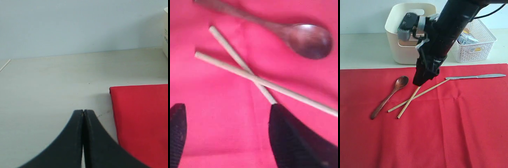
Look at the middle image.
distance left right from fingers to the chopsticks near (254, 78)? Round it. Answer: right 3 centimetres
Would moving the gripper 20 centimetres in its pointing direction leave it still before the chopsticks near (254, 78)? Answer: no
